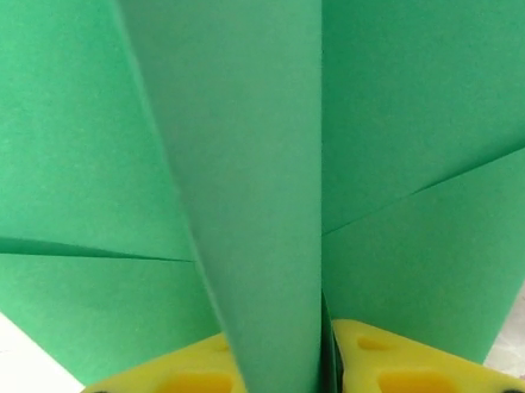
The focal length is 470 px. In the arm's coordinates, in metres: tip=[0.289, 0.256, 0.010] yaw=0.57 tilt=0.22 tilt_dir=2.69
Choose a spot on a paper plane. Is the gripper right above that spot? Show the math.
Paper plane: pixel (433, 93)
Spot straight below the gripper: (304, 342)
Gap right in the image ≈ 0.021 m
Gap up in the image ≈ 0.049 m
Image right, in the arm's axes = (cos(yaw), sin(yaw)) = (cos(0.57), sin(0.57)) = (0.842, 0.540)
Image up, in the arm's axes = (-sin(yaw), cos(yaw)) = (-0.540, 0.842)
Move = gap right × image right + gap up × image up = 0.021 × (0.842, 0.540) + 0.049 × (-0.540, 0.842) = (-0.009, 0.053) m
New position = tip + move = (0.289, 0.256) + (-0.009, 0.053) = (0.280, 0.309) m
Distance to move = √((-0.009)² + 0.053²) = 0.054 m
Lined up (within 0.02 m)? 0.054 ≥ 0.02, so no
